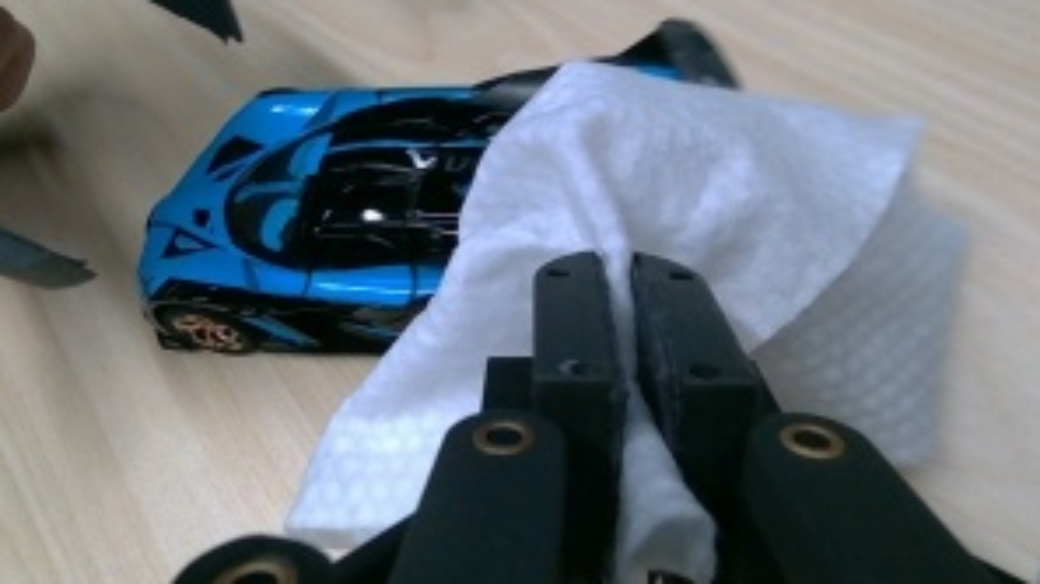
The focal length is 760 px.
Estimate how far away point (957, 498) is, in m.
0.13
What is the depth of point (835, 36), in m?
0.19
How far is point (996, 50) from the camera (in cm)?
17.8
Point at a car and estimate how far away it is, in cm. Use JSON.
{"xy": [302, 232], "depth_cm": 16.7}
